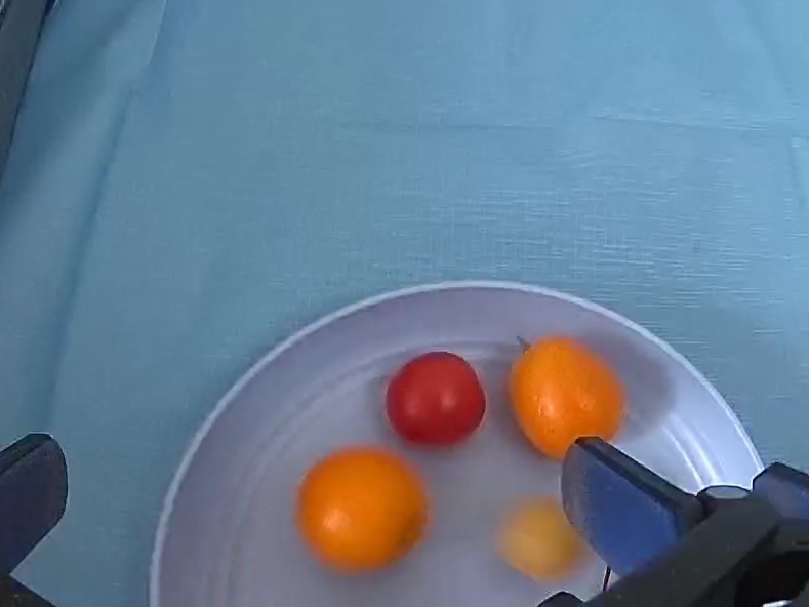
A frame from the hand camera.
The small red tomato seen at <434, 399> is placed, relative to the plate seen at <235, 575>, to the right in this shot.
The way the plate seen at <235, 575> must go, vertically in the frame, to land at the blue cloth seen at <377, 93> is up.
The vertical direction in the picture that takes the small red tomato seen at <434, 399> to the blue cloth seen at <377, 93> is up.
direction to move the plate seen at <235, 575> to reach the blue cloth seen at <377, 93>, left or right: right
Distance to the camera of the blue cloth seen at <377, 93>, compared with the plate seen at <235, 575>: farther.
